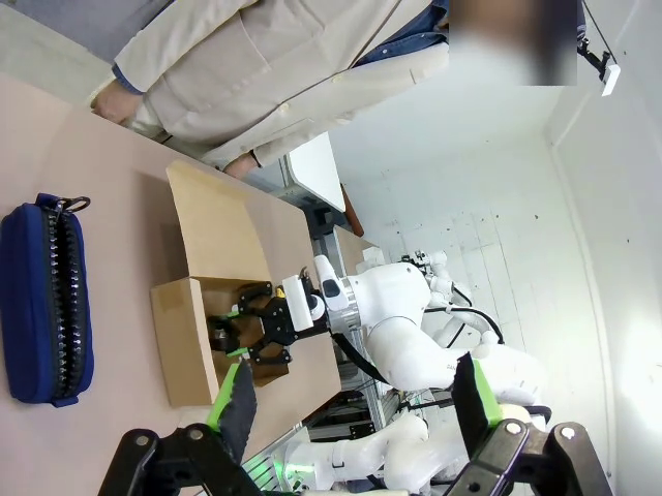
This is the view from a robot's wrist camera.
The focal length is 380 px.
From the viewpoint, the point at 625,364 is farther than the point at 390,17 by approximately 183.6 cm.
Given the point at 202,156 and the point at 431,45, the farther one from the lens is the point at 202,156.
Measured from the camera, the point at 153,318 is 51.8 cm away.
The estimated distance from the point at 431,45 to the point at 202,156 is 52.8 cm.
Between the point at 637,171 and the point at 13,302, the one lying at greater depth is the point at 637,171.
